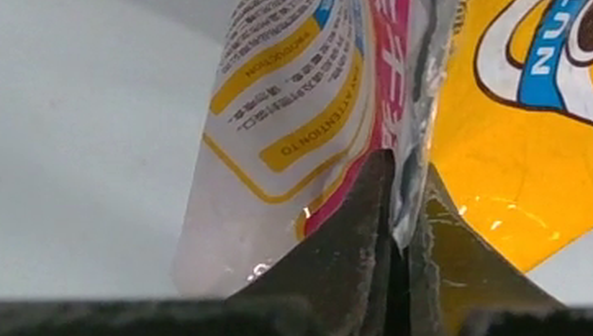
**Question:** hey which is further back, pixel (221,320) or pixel (313,90)
**Answer:** pixel (313,90)

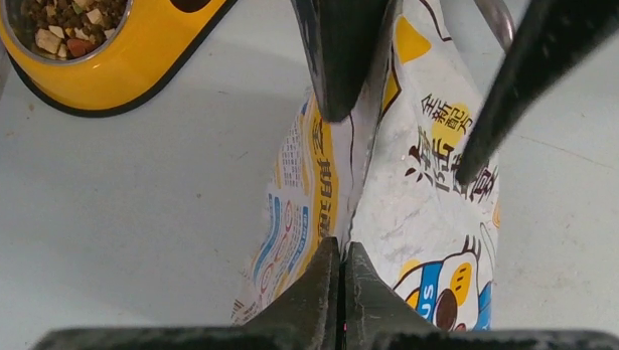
**Question:** hey which is further back, pixel (331,160) or pixel (174,264)
**Answer:** pixel (174,264)

